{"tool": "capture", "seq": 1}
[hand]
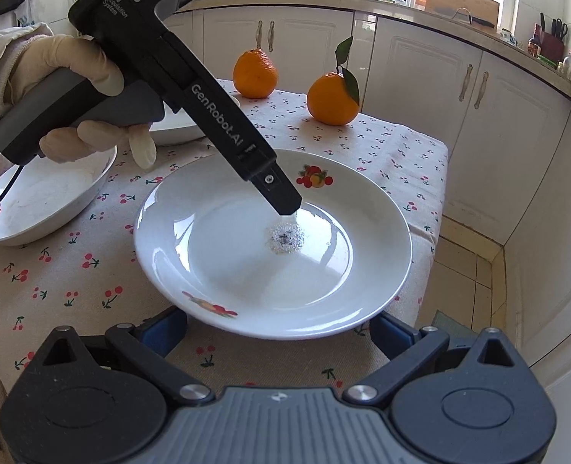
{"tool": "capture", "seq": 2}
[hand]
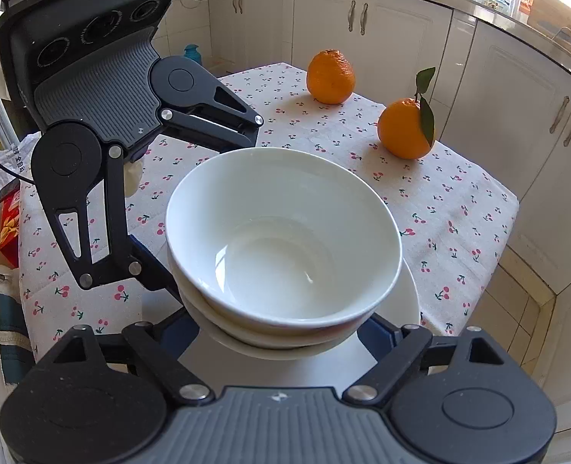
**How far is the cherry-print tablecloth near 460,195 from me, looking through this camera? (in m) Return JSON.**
{"estimate_m": 0.313}

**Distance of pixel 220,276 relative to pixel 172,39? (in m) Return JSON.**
{"estimate_m": 2.013}

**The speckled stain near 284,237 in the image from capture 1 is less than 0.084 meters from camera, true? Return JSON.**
{"estimate": false}

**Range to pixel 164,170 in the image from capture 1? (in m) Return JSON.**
{"estimate_m": 0.268}

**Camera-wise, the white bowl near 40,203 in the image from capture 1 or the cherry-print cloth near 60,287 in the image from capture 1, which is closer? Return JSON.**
{"estimate": "cherry-print cloth"}

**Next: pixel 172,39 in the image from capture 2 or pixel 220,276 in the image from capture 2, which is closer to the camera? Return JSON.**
{"estimate": "pixel 220,276 in the image from capture 2"}

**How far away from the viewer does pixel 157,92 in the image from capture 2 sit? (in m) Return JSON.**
{"estimate_m": 0.156}

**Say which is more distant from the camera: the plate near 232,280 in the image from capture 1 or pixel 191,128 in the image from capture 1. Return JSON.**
{"estimate": "pixel 191,128 in the image from capture 1"}

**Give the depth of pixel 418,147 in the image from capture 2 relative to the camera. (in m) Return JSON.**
{"estimate_m": 0.320}

